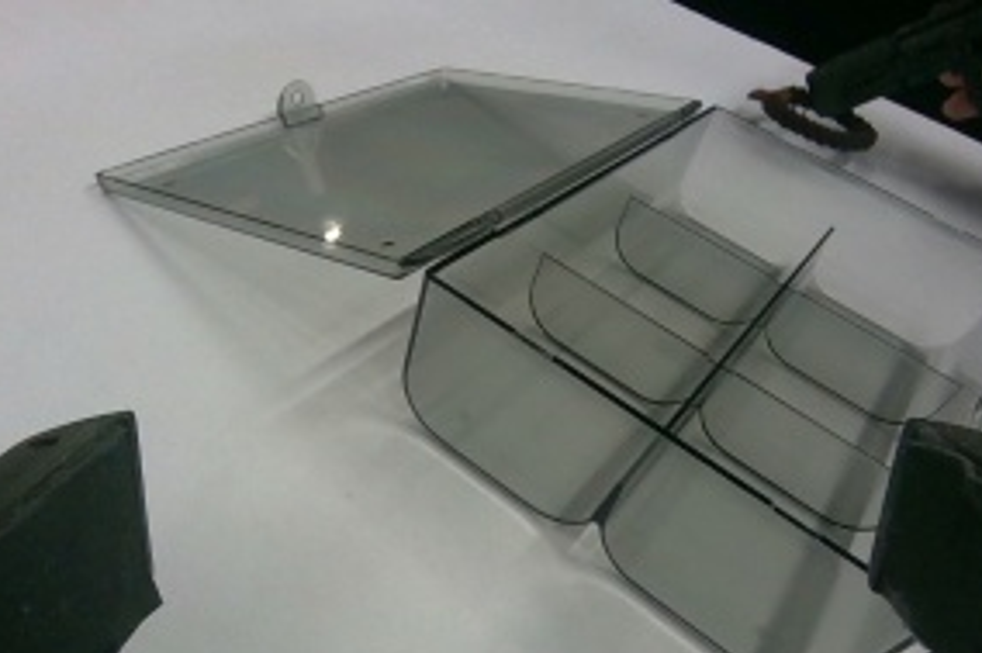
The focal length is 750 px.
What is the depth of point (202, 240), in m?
0.231
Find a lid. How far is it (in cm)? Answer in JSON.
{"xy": [392, 174], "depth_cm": 28.1}
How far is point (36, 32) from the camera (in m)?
0.295
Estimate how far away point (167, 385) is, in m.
0.189
